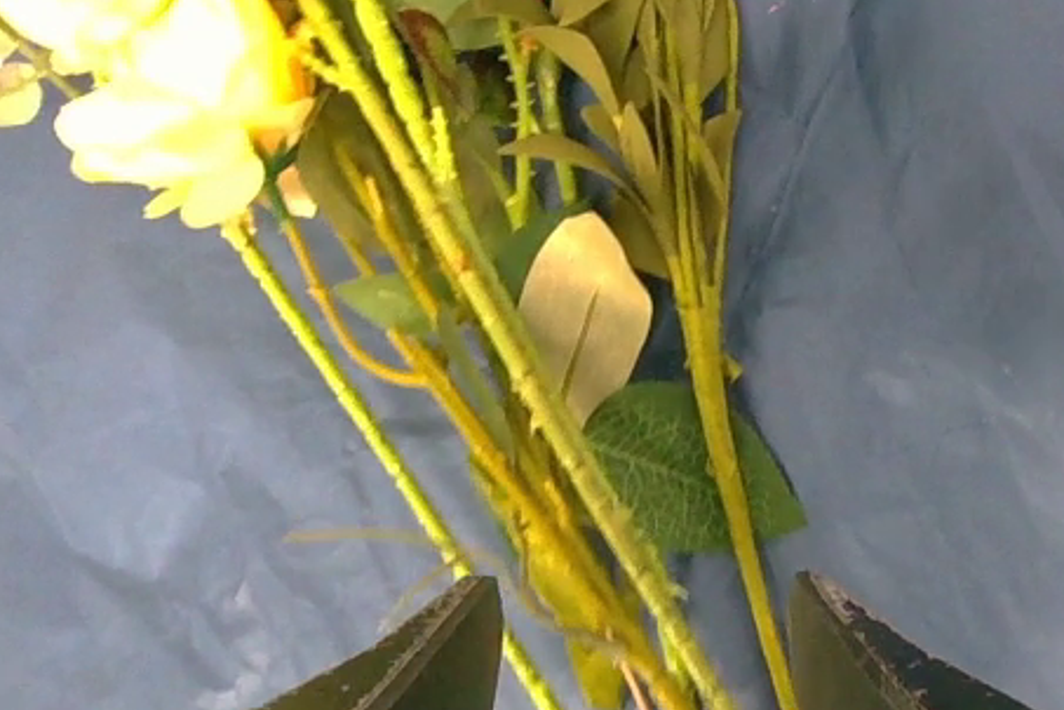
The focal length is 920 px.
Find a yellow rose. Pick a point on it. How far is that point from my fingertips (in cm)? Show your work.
Where the fingertips would meet: pixel (642, 592), depth ≈ 14.9 cm
Yellow rose: pixel (207, 88), depth ≈ 19.0 cm
Ahead = object depth − fingertip depth = 19.0 − 14.9 = 4.1 cm
Right of the fingertips ≈ -9.1 cm
Down from the fingertips ≈ -10.0 cm
Straight-line distance = √(ahead² + right² + down²) = √(4.1² + (-9.1)² + (-10.0)²) = 14.1 cm
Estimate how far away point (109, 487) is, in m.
0.271
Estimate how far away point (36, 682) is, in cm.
27.9
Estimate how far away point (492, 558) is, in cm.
23.0
